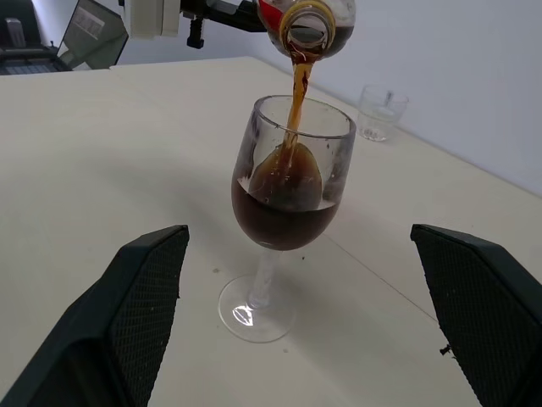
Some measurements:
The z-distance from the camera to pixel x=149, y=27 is 20.1 centimeters.
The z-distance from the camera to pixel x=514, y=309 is 6.2 centimeters.
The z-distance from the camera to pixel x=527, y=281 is 6.5 centimeters.
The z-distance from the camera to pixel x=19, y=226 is 31.3 centimeters.
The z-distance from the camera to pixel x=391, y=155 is 58.8 centimeters.
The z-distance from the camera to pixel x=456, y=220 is 46.2 centimeters.
